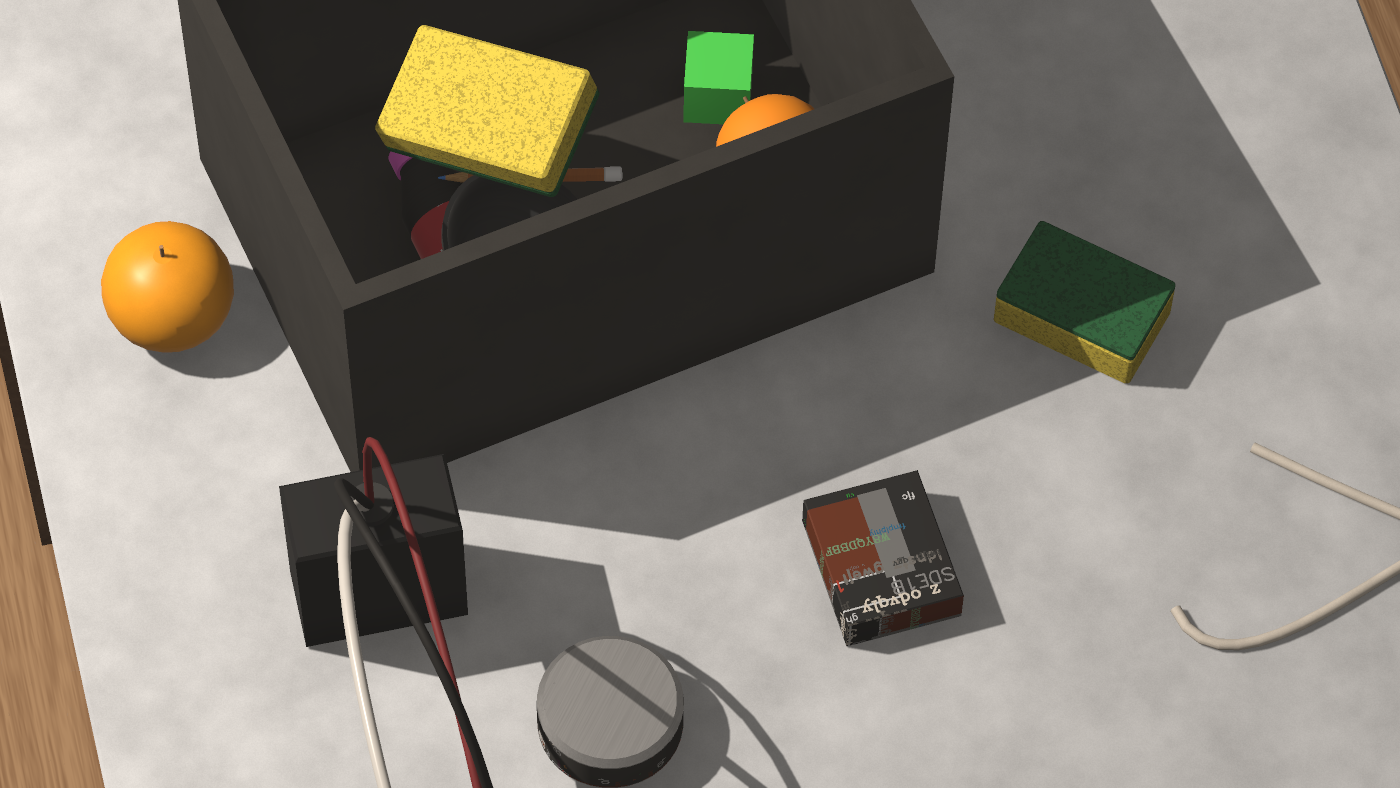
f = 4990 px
Q1. How far away does the sponge located at column 487, row 110 sit from the point where this was shot? A rough figure will do.
A1. Approx. 3.0 m.

Q2. If I drew a straight line from point column 356, row 93 to the box located at column 882, row 558, how long would it be? A rough figure will do.
A2. Approx. 0.5 m.

Q3. What is the depth value of the box located at column 882, row 558? A rough figure will do.
A3. Approx. 2.9 m.

Q4. Give the depth of the block located at column 716, row 75 relative to the camera. A rough figure will do.
A4. Approx. 3.1 m.

Q5. Please report the distance between the lens and the can located at column 610, row 711. A rough figure will do.
A5. Approx. 2.9 m.

Q6. Looking at this photo, what's the depth of point column 610, row 291? A rough figure will do.
A6. Approx. 2.9 m.

